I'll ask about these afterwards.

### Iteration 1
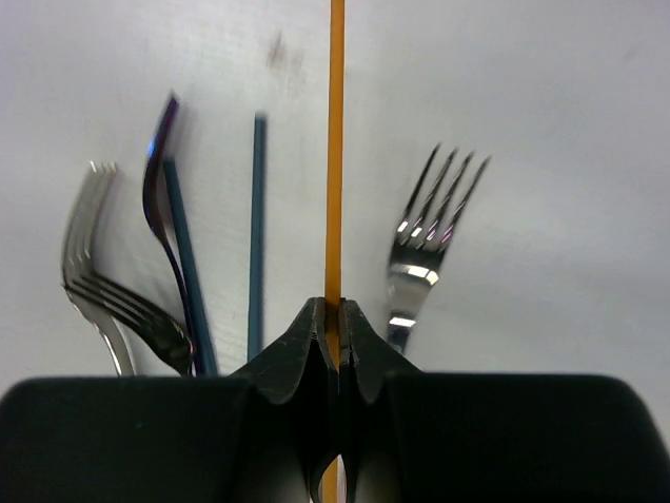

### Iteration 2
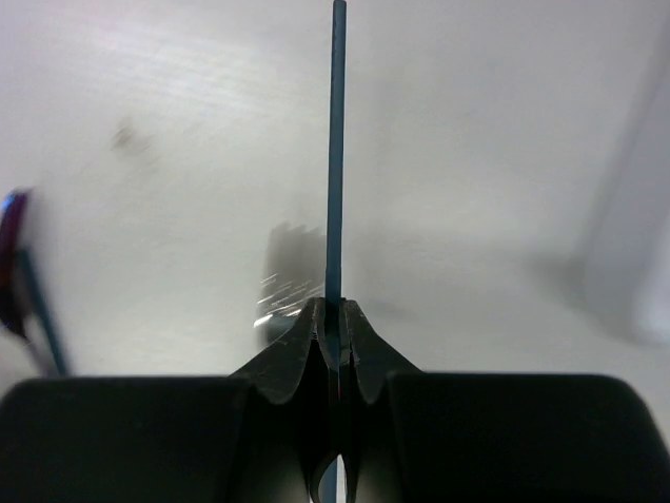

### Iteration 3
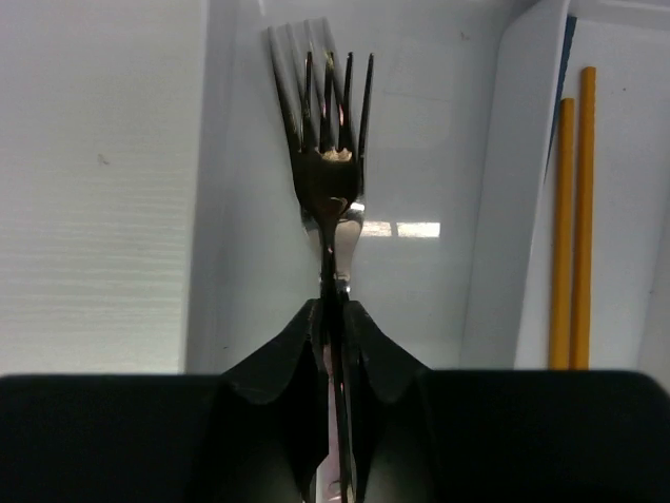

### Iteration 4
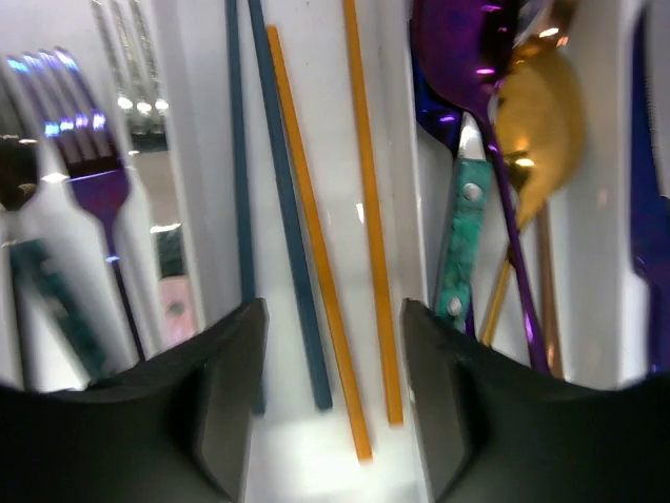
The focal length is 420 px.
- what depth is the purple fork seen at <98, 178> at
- 15.9 centimetres
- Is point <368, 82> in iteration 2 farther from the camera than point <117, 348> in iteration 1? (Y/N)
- N
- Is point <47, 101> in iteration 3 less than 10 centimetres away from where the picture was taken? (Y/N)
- N
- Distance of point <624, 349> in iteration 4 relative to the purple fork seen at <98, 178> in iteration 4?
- 24.5 centimetres
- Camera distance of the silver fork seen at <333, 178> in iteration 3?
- 13.6 centimetres
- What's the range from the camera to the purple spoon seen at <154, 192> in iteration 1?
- 18.4 centimetres
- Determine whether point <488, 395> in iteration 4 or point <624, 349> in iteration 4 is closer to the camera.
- Point <488, 395> in iteration 4
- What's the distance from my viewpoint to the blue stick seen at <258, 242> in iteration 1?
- 18.9 centimetres
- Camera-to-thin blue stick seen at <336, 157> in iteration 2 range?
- 16.8 centimetres
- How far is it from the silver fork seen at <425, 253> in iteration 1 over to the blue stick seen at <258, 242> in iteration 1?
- 7.5 centimetres
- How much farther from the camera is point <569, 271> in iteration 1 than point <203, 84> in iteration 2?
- 2.8 centimetres
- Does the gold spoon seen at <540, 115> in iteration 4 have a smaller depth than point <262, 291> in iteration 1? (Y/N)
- Y
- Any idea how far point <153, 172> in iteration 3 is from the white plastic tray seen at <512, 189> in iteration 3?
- 13.1 centimetres
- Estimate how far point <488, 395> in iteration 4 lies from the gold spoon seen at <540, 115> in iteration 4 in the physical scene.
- 13.5 centimetres
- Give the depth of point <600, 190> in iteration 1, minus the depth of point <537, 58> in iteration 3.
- 3.6 centimetres
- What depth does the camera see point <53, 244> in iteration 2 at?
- 16.7 centimetres
